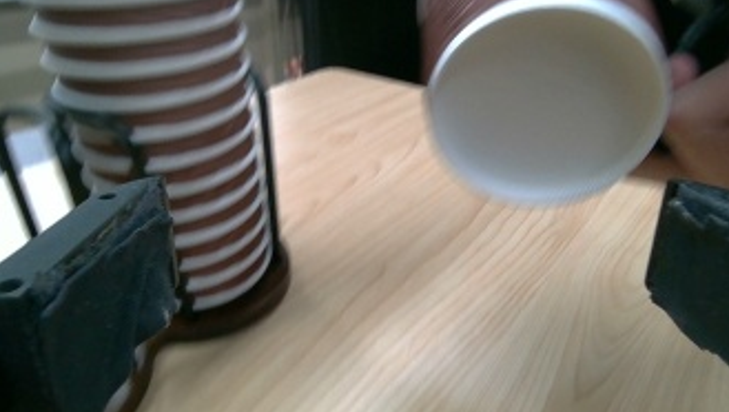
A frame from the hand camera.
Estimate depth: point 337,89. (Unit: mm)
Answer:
About 632 mm from the camera.
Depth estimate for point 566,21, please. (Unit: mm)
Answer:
Close to 117 mm.
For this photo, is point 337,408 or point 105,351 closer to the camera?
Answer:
The closer one is point 105,351.
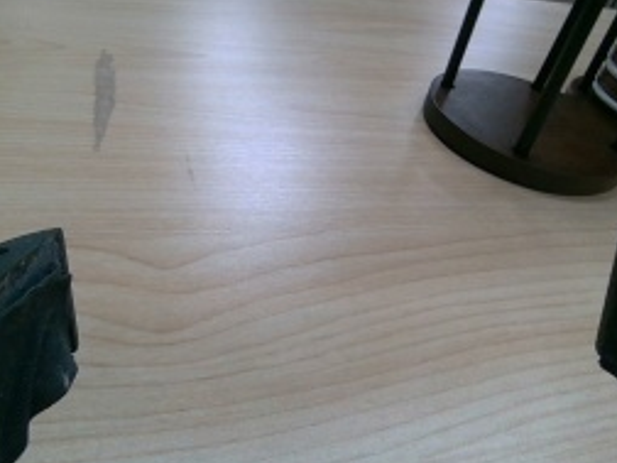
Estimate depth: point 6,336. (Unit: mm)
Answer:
About 68 mm from the camera.
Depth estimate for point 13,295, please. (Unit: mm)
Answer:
Close to 70 mm.
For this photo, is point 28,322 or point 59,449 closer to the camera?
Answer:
The closer one is point 28,322.
